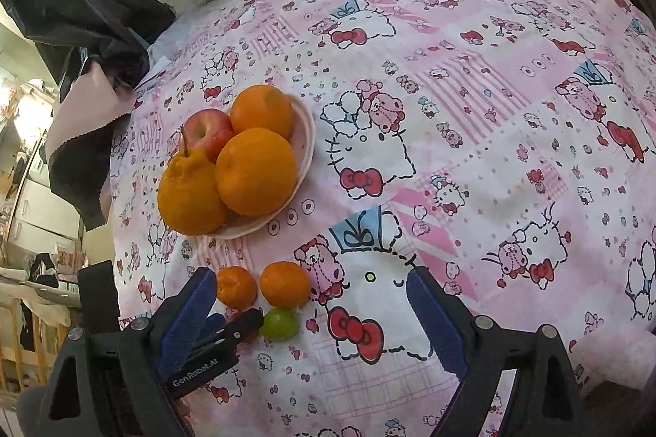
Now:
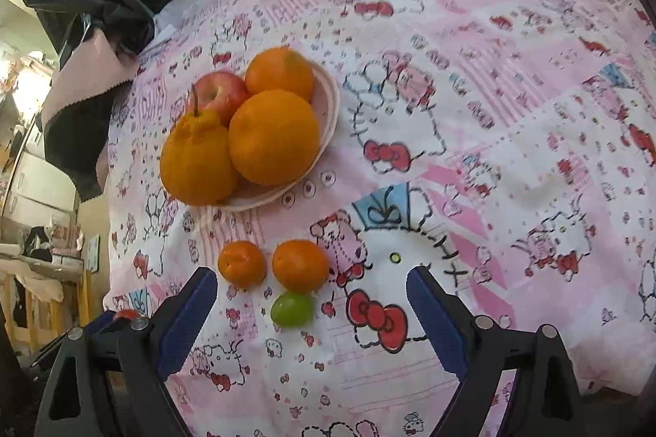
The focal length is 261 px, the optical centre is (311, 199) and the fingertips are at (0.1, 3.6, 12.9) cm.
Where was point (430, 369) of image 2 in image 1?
[407, 378]
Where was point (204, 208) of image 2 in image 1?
[200, 237]
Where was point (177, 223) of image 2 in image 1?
[176, 252]
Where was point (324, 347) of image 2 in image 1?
[309, 360]
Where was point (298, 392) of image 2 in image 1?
[288, 401]
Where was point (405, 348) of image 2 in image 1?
[382, 359]
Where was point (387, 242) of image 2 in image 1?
[362, 263]
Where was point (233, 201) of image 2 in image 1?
[225, 231]
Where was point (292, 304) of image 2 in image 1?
[278, 320]
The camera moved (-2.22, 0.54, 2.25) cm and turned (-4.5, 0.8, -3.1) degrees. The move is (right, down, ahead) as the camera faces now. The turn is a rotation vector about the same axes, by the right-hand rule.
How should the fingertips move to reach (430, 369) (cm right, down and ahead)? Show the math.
Same point in image 1: (407, 378)
Lens distortion: too large to triangulate
Depth by eye ≈ 14.3 cm
Right of the camera ≈ 8.6 cm
Down from the camera ≈ 12.3 cm
From the fingertips = (right, down, depth) − fingertips = (8.6, 12.3, 14.3) − (0.1, 3.6, 12.9) = (8.5, 8.7, 1.4) cm
Would the fingertips close on that exact spot? no
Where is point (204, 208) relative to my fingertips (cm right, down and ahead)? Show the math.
Same point in image 1: (200, 237)
Lens distortion: small
With the camera's turn undone = (200, 237) rotated by (4.5, -0.8, 3.1) degrees = (195, 210)
Disparity in x = 195 − 204 = -9 px, too small to triangulate
Depth by eye ≈ 28.9 cm
Right of the camera ≈ -12.6 cm
Down from the camera ≈ 1.1 cm
From the fingertips = (right, down, depth) − fingertips = (-12.6, 1.1, 28.9) − (0.1, 3.6, 12.9) = (-12.7, -2.5, 16.0) cm
Would the fingertips close on that exact spot? no
